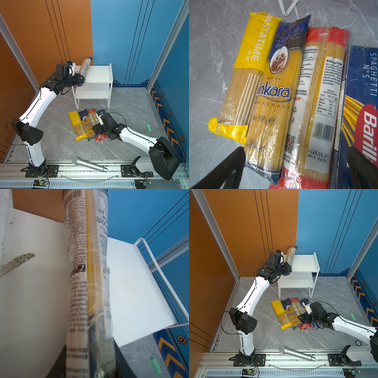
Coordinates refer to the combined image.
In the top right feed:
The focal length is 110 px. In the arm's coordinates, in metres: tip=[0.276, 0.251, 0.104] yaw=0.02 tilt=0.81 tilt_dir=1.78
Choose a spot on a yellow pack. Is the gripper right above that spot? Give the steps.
Yellow pack: pixel (246, 81)
Going straight down, the gripper lands at: (304, 143)
Offset right in the picture: about -0.103 m
Offset up in the picture: about 0.096 m
Picture right, in the arm's axes = (cos(yaw), sin(yaw)) = (cos(0.02), sin(0.02)) = (1.000, 0.020)
Picture up, in the arm's axes = (-sin(yaw), cos(yaw)) = (-0.020, 1.000)
Move = offset right * picture right + offset up * picture up = -0.103 * (1.000, 0.020) + 0.096 * (-0.020, 1.000) = (-0.105, 0.094) m
New position = tip + move = (0.276, 0.251) + (-0.105, 0.094) = (0.171, 0.345) m
Distance to move = sqrt((-0.105)^2 + 0.094^2) = 0.141 m
Lined up (within 0.02 m)? 0.141 >= 0.02, so no
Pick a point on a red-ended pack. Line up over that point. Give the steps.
Red-ended pack: pixel (322, 98)
Going straight down, the gripper lands at: (304, 143)
Offset right in the picture: about 0.029 m
Offset up in the picture: about 0.060 m
Picture right, in the arm's axes = (cos(yaw), sin(yaw)) = (cos(0.02), sin(0.02)) = (1.000, 0.020)
Picture up, in the arm's axes = (-sin(yaw), cos(yaw)) = (-0.020, 1.000)
Move = offset right * picture right + offset up * picture up = 0.029 * (1.000, 0.020) + 0.060 * (-0.020, 1.000) = (0.028, 0.061) m
New position = tip + move = (0.276, 0.251) + (0.028, 0.061) = (0.304, 0.312) m
Distance to move = sqrt(0.028^2 + 0.061^2) = 0.067 m
Already lined up (within 0.02 m)? 0.067 >= 0.02, so no
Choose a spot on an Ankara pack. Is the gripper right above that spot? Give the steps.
Ankara pack: pixel (276, 98)
Going straight down, the gripper lands at: (304, 143)
Offset right in the picture: about -0.043 m
Offset up in the picture: about 0.063 m
Picture right, in the arm's axes = (cos(yaw), sin(yaw)) = (cos(0.02), sin(0.02)) = (1.000, 0.020)
Picture up, in the arm's axes = (-sin(yaw), cos(yaw)) = (-0.020, 1.000)
Move = offset right * picture right + offset up * picture up = -0.043 * (1.000, 0.020) + 0.063 * (-0.020, 1.000) = (-0.044, 0.062) m
New position = tip + move = (0.276, 0.251) + (-0.044, 0.062) = (0.232, 0.313) m
Distance to move = sqrt((-0.044)^2 + 0.062^2) = 0.076 m
Lined up (within 0.02 m)? 0.076 >= 0.02, so no
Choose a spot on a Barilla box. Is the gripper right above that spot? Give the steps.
Barilla box: pixel (371, 91)
Going straight down, the gripper lands at: (304, 143)
Offset right in the picture: about 0.096 m
Offset up in the picture: about 0.064 m
Picture right, in the arm's axes = (cos(yaw), sin(yaw)) = (cos(0.02), sin(0.02)) = (1.000, 0.020)
Picture up, in the arm's axes = (-sin(yaw), cos(yaw)) = (-0.020, 1.000)
Move = offset right * picture right + offset up * picture up = 0.096 * (1.000, 0.020) + 0.064 * (-0.020, 1.000) = (0.095, 0.066) m
New position = tip + move = (0.276, 0.251) + (0.095, 0.066) = (0.371, 0.317) m
Distance to move = sqrt(0.095^2 + 0.066^2) = 0.116 m
Lined up (within 0.02 m)? 0.116 >= 0.02, so no
